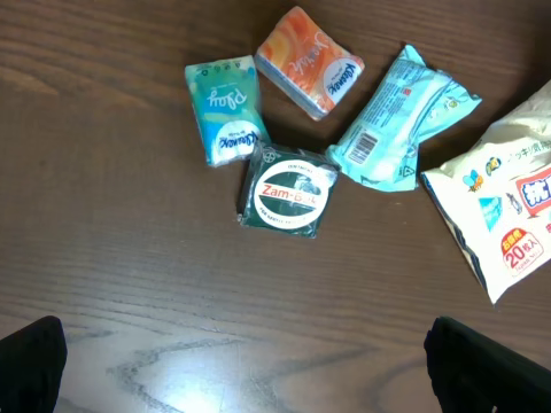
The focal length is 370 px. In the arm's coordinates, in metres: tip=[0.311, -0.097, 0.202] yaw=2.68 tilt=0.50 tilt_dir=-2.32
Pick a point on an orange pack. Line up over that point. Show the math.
Orange pack: at (313, 69)
Spot straight below the gripper: (203, 253)
Error right in the picture ≈ 0.081 m
Error up in the picture ≈ 0.143 m
Picture right, in the arm's axes = (cos(yaw), sin(yaw)) = (cos(2.68), sin(2.68)) = (-0.895, 0.445)
Picture up, in the arm's axes = (-sin(yaw), cos(yaw)) = (-0.445, -0.895)
Move = error right · picture right + error up · picture up = 0.081 · (-0.895, 0.445) + 0.143 · (-0.445, -0.895) = (-0.136, -0.092) m
Target = tip + move = (0.311, -0.097) + (-0.136, -0.092) = (0.175, -0.189) m
Distance to move = √((-0.136)² + (-0.092)²) = 0.164 m
Lined up already (within 0.02 m)? 0.164 ≥ 0.02, so no
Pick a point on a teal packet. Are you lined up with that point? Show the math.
Teal packet: at (420, 102)
Spot straight below the gripper: (203, 253)
Error right in the picture ≈ 0.166 m
Error up in the picture ≈ 0.120 m
Picture right, in the arm's axes = (cos(yaw), sin(yaw)) = (cos(2.68), sin(2.68)) = (-0.895, 0.445)
Picture up, in the arm's axes = (-sin(yaw), cos(yaw)) = (-0.445, -0.895)
Move = error right · picture right + error up · picture up = 0.166 · (-0.895, 0.445) + 0.120 · (-0.445, -0.895) = (-0.202, -0.034) m
Target = tip + move = (0.311, -0.097) + (-0.202, -0.034) = (0.109, -0.131) m
Distance to move = √((-0.202)² + (-0.034)²) = 0.205 m
Lined up (within 0.02 m)? 0.205 ≥ 0.02, so no
